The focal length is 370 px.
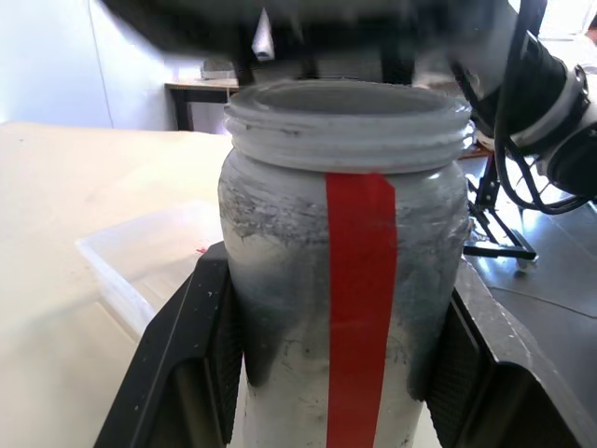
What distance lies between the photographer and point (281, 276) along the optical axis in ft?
0.198

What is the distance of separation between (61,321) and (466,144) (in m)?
0.272

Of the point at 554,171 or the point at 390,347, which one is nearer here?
the point at 390,347

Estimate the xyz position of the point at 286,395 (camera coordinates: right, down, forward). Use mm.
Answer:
(-2, 34, 72)

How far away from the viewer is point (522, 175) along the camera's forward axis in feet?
0.910

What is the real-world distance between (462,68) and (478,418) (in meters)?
0.199

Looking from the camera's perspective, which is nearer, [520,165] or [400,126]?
[400,126]

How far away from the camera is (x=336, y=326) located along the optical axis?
61 millimetres

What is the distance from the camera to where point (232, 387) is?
73 mm

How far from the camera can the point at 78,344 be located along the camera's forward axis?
0.740 ft

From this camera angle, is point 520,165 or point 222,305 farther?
point 520,165

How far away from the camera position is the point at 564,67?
22.0 centimetres

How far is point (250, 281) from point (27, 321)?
9.98 inches

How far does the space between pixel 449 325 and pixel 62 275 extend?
1.001 ft

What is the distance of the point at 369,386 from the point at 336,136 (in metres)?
0.045

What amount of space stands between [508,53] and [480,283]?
7.03 inches

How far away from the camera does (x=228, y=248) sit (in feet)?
0.225

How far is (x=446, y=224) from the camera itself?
6.0cm

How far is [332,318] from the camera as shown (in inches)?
2.37

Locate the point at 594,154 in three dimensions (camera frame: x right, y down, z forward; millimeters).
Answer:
(204, -49, 250)

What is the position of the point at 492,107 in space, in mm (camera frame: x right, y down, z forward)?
(124, -75, 232)
